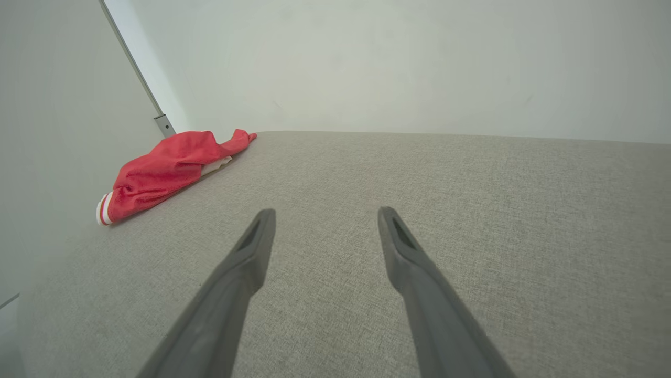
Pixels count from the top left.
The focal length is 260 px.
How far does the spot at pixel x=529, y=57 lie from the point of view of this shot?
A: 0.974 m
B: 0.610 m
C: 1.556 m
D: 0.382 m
D: 0.382 m
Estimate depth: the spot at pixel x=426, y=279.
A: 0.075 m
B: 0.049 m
A: 0.075 m
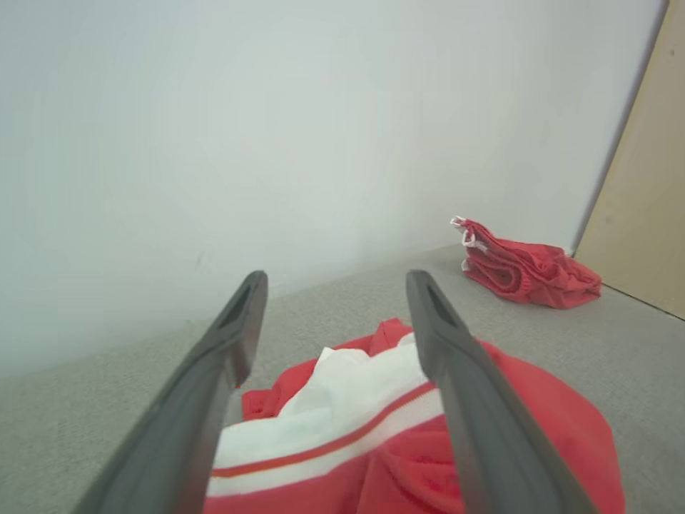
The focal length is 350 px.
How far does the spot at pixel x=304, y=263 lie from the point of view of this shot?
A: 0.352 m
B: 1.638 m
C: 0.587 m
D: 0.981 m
C: 0.587 m
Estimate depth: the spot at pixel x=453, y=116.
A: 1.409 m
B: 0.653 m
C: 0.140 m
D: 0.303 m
B: 0.653 m
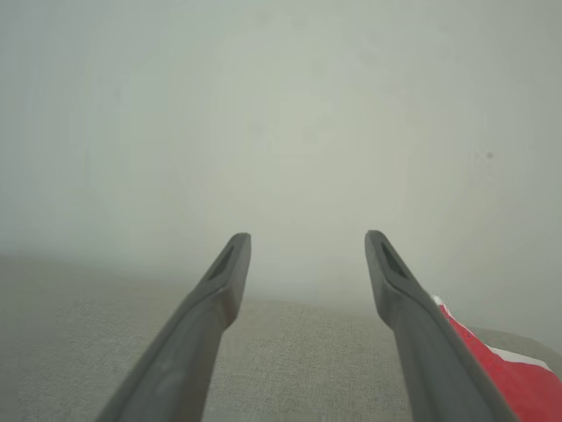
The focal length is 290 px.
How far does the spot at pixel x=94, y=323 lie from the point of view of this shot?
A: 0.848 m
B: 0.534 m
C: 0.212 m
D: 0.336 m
D: 0.336 m
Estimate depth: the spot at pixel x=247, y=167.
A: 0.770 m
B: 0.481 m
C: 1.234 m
B: 0.481 m
